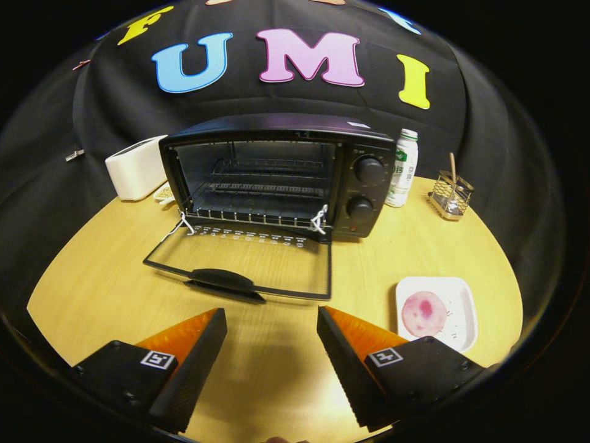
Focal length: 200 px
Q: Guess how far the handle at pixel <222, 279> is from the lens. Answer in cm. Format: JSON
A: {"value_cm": 21.1}
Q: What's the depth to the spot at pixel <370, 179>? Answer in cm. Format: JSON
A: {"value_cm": 23.5}
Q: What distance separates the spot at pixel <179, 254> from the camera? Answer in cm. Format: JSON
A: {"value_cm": 29.0}
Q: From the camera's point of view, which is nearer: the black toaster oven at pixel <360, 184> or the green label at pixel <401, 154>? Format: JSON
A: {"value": "black toaster oven"}
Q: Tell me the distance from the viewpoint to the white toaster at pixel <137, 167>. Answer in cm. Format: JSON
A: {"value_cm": 38.2}
